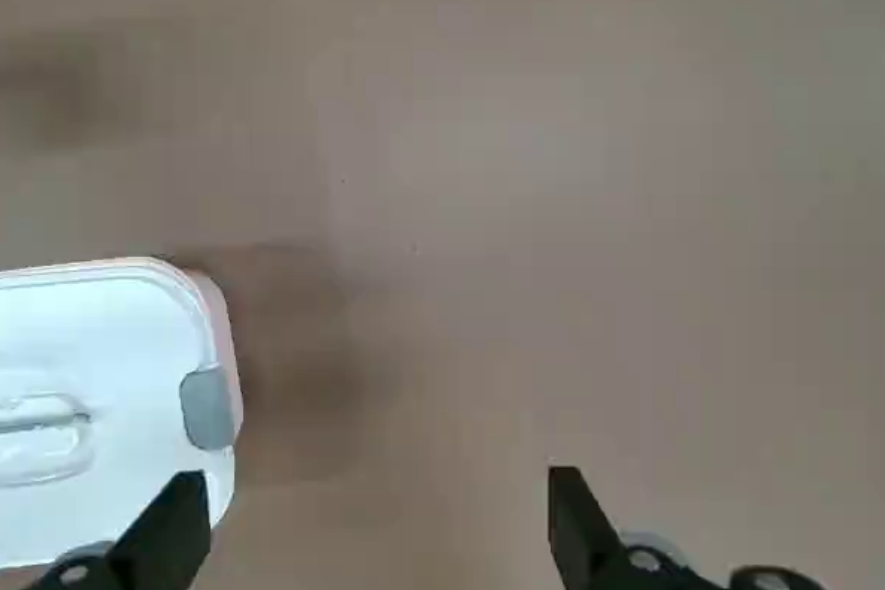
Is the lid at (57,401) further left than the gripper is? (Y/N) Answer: Y
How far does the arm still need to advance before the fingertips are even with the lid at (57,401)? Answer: 0.294 m
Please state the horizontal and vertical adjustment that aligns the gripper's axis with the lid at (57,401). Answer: left 0.279 m, down 0.086 m
